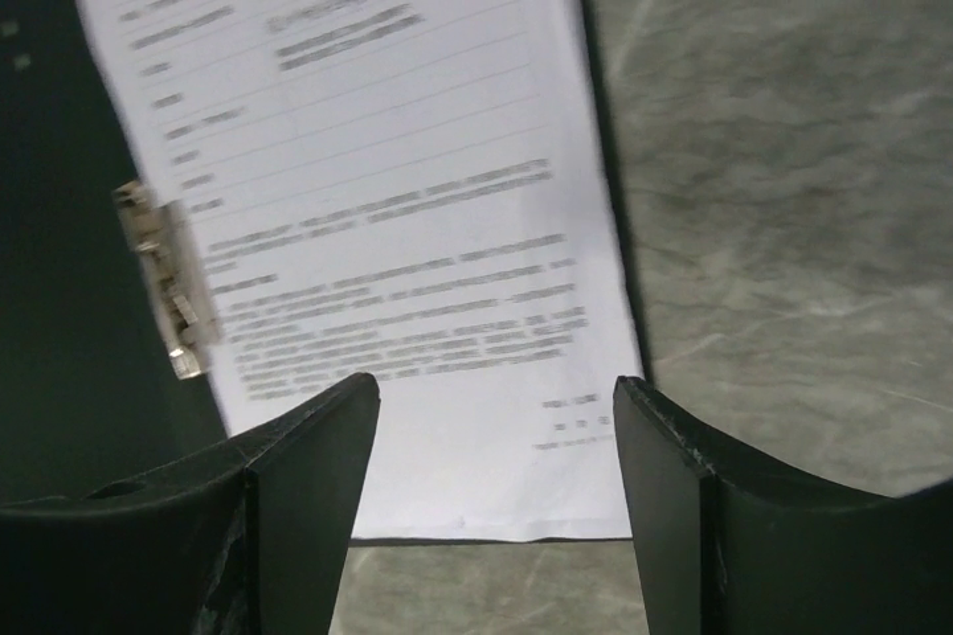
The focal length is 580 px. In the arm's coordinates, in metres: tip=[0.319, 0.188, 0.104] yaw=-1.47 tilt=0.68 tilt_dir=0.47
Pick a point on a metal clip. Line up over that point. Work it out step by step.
Metal clip: pixel (158, 232)
Spot straight below the gripper: (567, 307)
Offset right in the picture ≈ -0.200 m
Offset up in the picture ≈ 0.026 m
Picture right, in the arm's axes = (cos(yaw), sin(yaw)) = (cos(-1.47), sin(-1.47)) = (0.101, -0.995)
Picture up, in the arm's axes = (-sin(yaw), cos(yaw)) = (0.995, 0.101)
Move = offset right · picture right + offset up · picture up = -0.200 · (0.101, -0.995) + 0.026 · (0.995, 0.101) = (0.006, 0.202) m
Goal = tip + move = (0.319, 0.188) + (0.006, 0.202) = (0.325, 0.390) m
Length of the move = √(0.006² + 0.202²) = 0.202 m
Lined up before the move (within 0.02 m)? 0.202 ≥ 0.02, so no
